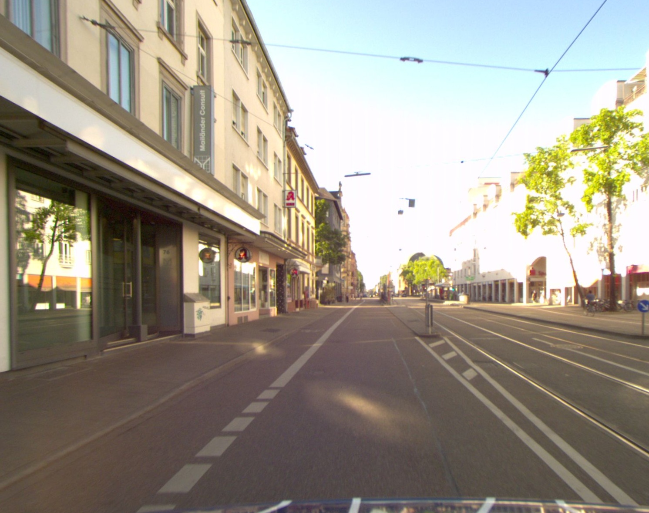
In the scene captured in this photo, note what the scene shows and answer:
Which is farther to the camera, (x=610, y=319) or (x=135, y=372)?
(x=610, y=319)

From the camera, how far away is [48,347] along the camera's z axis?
13.3m

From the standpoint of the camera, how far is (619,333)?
43.0 feet

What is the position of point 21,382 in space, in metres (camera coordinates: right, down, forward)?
(-4.82, 2.04, 6.63)

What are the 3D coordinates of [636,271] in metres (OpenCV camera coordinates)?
(24.04, 1.07, 28.45)

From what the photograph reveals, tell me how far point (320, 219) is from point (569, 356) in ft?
121

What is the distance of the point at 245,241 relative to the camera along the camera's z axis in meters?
16.9

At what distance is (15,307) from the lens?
21.2 ft

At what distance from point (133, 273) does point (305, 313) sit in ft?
57.0

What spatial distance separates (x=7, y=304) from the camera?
644cm

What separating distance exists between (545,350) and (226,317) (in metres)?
11.1

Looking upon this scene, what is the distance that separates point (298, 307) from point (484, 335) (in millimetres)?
17795

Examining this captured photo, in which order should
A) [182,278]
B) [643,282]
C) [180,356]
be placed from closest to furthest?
1. [180,356]
2. [182,278]
3. [643,282]

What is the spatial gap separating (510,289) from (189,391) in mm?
57314

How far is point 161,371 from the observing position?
26.3 ft

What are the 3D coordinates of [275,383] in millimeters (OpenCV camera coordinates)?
(-886, 2410, 7376)

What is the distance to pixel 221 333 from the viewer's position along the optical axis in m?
14.0

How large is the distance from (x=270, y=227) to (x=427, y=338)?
12484mm

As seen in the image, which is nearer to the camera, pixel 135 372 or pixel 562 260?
pixel 135 372

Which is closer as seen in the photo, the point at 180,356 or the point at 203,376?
the point at 203,376

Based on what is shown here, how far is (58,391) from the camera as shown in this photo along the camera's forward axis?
6.38 m

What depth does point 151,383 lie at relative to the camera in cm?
721

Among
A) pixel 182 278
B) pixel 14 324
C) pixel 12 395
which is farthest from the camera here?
pixel 182 278
